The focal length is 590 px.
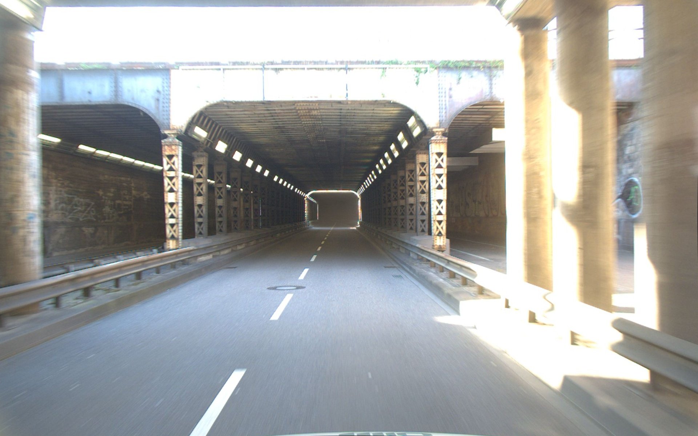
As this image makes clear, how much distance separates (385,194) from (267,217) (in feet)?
25.3

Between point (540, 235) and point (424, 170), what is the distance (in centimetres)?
1212

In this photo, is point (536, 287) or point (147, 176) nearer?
point (536, 287)

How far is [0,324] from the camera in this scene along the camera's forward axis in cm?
813

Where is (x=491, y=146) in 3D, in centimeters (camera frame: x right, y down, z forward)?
(539, -254, 2311)

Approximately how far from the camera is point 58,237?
22.4m

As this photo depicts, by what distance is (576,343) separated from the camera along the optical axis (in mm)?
6216

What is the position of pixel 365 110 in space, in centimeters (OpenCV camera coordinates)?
(34, -317, 1878)

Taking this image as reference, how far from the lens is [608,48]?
6.66 metres

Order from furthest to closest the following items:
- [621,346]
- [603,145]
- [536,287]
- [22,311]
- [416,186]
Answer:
[416,186] → [22,311] → [536,287] → [603,145] → [621,346]

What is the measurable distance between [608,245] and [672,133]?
2.16m

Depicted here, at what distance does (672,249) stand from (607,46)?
2870 mm

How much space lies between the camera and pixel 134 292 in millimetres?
11538

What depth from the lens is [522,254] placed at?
8.79m

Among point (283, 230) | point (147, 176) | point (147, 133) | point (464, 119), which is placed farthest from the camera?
point (283, 230)

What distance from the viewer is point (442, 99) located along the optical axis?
17.4 meters

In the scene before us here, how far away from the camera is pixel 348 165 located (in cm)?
3900

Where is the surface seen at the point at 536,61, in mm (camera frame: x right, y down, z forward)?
(2687, -2154, 8682)

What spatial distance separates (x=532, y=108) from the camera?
341 inches

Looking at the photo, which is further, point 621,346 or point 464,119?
point 464,119

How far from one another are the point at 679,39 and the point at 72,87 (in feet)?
54.7

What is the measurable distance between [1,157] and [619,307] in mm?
8358
